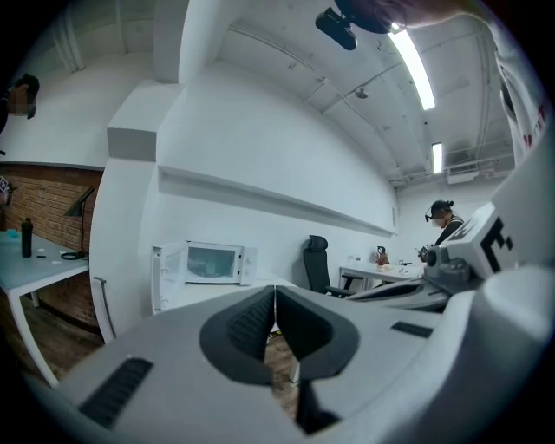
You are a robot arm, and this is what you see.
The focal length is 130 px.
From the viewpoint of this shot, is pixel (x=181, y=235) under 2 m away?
yes

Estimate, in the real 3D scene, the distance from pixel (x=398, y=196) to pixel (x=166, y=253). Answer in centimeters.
539.7 cm

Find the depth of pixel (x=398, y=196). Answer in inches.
133.6 in

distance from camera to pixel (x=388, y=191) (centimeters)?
290.1 cm

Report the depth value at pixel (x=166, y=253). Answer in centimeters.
34.8 cm

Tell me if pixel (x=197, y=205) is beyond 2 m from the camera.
no

